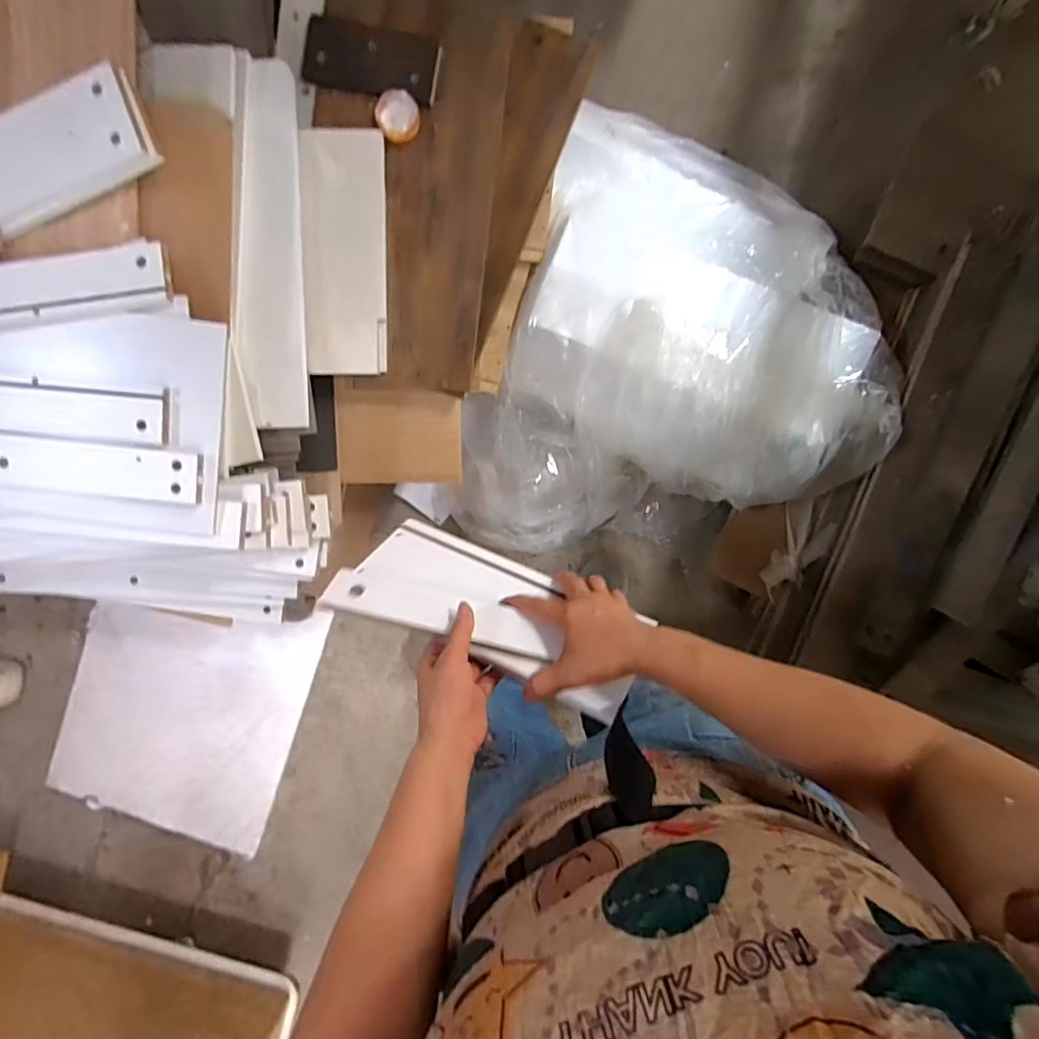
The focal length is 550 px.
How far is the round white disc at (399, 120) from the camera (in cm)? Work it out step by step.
Edge pixels: (396, 89), (396, 145)
Actual span ≈ 8.9 cm
Span in the image = 145 − 89 = 56 px
Depth = focal length × actual span ÷ span in the image = 550 × 8.9 ÷ 56 = 87.4 cm
